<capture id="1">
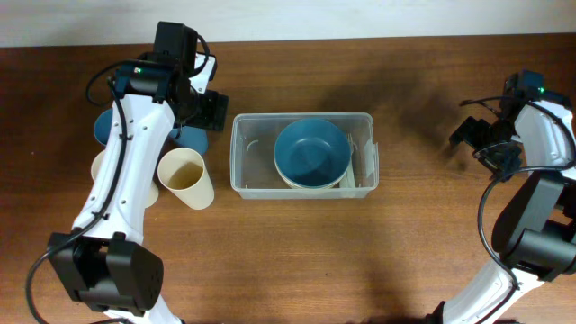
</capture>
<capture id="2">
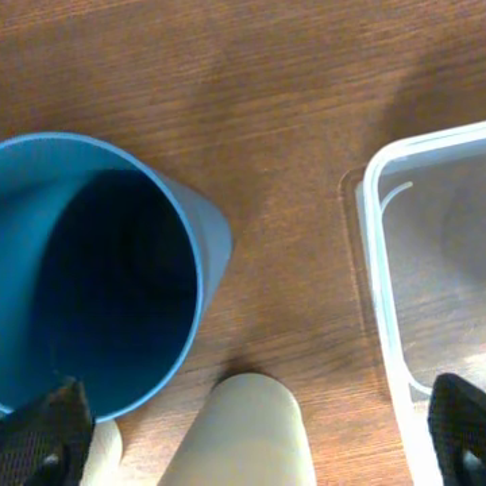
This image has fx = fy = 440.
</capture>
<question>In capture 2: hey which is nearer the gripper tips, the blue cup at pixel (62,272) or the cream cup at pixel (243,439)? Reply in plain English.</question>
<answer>The fingertips lie closer to one of the blue cup at pixel (62,272) and the cream cup at pixel (243,439): the cream cup.</answer>
